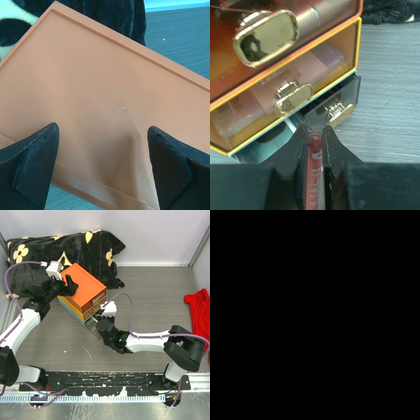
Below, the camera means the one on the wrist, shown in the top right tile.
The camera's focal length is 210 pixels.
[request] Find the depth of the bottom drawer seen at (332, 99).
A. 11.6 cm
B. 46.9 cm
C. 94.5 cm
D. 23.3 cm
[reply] D
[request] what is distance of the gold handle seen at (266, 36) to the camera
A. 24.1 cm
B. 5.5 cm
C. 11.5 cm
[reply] C
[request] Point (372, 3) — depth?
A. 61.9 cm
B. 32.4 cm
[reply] B
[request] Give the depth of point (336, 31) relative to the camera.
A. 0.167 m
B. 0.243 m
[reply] A
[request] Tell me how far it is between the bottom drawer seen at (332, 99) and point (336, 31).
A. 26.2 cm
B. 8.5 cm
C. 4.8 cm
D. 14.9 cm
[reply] B
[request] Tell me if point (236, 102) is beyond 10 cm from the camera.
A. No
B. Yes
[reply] B
